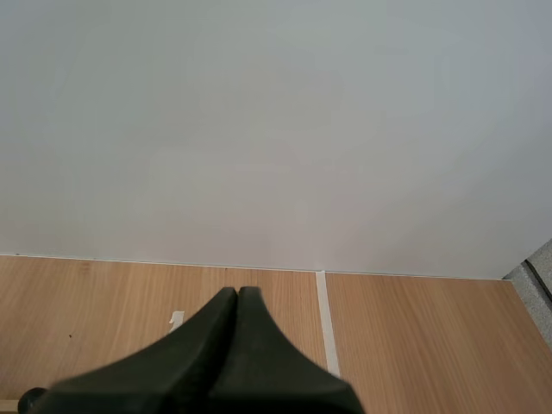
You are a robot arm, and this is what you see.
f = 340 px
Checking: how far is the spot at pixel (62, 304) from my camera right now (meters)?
Around 0.349 meters.
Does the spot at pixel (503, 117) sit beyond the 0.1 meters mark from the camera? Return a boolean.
True
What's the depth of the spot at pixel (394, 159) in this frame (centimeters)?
Somewhere near 29.1 centimeters.
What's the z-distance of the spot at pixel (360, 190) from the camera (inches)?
Looks like 12.5 inches.
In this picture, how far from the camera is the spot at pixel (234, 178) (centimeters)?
It's about 30.0 centimeters away.
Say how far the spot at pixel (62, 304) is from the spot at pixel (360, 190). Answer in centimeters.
It's about 32.9 centimeters.
